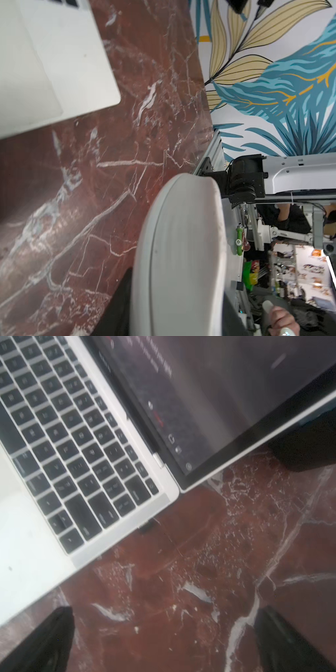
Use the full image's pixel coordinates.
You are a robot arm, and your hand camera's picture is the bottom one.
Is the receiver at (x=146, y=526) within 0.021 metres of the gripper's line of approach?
no

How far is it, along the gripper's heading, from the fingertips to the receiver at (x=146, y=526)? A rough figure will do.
around 12 centimetres

